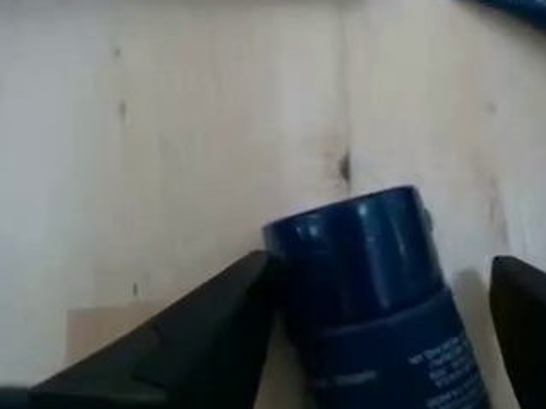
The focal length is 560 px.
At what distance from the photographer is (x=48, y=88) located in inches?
4.40

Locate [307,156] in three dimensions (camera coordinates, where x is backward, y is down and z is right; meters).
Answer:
(-0.110, -0.009, 0.007)

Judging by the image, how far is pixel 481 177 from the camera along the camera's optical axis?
0.358ft

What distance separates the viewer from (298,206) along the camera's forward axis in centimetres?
10.7

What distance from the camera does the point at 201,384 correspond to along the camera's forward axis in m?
0.07

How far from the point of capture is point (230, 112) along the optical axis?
0.365 ft

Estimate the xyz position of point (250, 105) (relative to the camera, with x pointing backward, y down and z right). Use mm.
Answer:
(-111, -20, -4)

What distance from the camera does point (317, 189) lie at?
10.8cm

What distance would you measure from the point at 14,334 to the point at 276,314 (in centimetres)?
4.6

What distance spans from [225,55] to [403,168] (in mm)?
43

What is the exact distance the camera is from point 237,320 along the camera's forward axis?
0.08m

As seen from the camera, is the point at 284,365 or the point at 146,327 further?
the point at 284,365

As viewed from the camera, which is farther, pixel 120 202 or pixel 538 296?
pixel 120 202

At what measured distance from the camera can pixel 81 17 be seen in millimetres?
115

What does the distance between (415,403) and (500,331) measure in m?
0.03

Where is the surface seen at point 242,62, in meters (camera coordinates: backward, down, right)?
(-0.113, -0.029, -0.006)

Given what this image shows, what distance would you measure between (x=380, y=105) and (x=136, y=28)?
0.05 m

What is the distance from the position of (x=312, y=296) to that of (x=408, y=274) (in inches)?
0.58

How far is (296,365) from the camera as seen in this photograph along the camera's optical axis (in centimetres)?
10.1

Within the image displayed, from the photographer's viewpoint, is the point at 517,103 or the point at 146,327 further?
the point at 517,103

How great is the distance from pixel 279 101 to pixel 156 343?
0.06m
